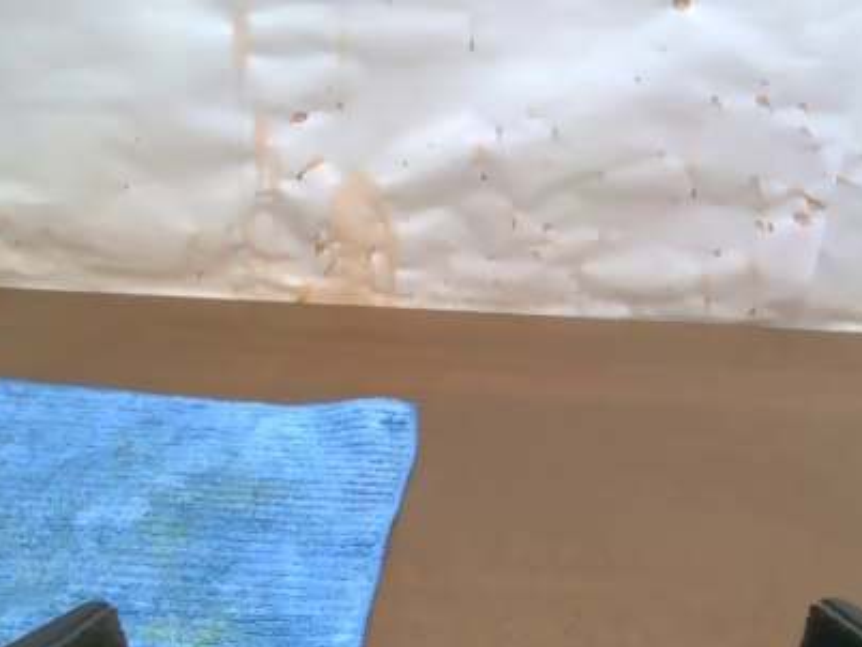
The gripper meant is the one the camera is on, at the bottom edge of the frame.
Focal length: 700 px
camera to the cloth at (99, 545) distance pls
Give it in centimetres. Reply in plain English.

About 34.3 cm.

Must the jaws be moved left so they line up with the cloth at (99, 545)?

yes

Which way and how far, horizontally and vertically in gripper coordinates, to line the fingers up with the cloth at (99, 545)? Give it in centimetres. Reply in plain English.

Go 18.5 cm left and 14.9 cm down.

